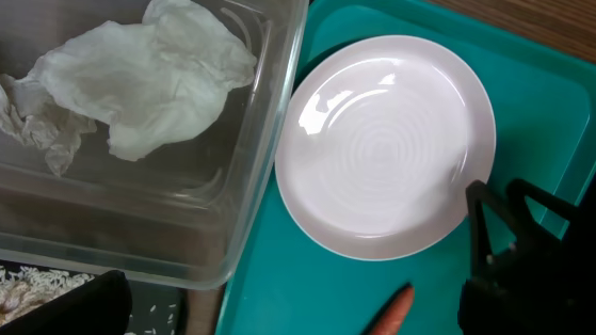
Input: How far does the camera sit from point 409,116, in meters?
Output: It's 0.293 meters away.
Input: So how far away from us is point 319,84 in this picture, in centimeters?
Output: Around 27.1 centimeters.
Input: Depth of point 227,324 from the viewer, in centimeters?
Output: It's about 31.7 centimeters away.
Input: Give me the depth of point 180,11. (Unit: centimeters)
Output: Roughly 23.4 centimeters.
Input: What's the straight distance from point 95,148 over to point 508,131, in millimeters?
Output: 348 millimeters
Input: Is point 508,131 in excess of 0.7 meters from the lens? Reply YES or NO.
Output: NO
